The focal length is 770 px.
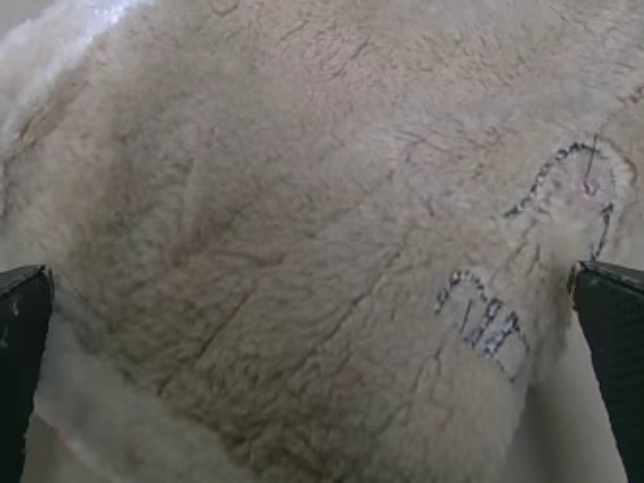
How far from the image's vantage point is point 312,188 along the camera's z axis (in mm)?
112

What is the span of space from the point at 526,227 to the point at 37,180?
6.9 centimetres

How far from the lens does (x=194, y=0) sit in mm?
128

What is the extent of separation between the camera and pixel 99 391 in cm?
9.3

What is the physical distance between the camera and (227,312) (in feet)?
0.321

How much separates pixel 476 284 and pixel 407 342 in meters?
0.013

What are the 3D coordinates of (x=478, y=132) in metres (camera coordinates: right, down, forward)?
(0.024, -0.017, 0.122)

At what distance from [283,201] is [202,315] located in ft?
0.072

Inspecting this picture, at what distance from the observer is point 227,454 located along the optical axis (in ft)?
0.290

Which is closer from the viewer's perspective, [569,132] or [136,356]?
[136,356]

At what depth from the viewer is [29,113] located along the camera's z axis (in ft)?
0.358

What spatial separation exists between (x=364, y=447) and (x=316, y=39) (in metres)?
0.072

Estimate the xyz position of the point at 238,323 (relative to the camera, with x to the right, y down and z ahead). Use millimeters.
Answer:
(-11, 10, 97)

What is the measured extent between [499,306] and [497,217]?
0.046ft

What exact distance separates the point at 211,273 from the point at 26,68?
4.6 cm

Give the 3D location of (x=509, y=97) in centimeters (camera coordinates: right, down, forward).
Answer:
(3.1, -2.4, 12.9)

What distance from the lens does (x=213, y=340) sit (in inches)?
3.76

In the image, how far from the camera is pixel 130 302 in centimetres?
9.8

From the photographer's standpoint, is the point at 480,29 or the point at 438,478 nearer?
the point at 438,478

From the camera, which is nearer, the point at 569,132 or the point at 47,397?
the point at 47,397

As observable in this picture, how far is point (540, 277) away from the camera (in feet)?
0.351
